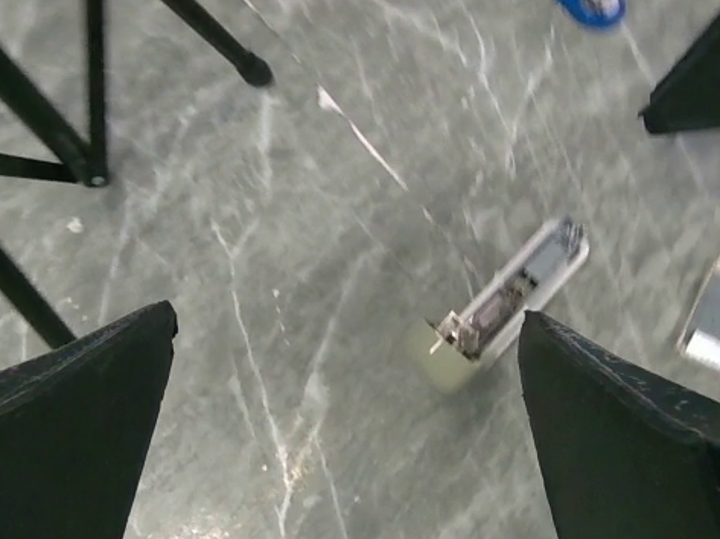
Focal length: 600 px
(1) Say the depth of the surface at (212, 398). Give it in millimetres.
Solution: about 326 millimeters
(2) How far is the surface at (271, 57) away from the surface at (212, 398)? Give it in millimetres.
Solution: about 232 millimeters
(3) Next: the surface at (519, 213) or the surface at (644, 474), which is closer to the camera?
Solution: the surface at (644, 474)
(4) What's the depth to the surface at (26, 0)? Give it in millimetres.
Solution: about 438 millimeters
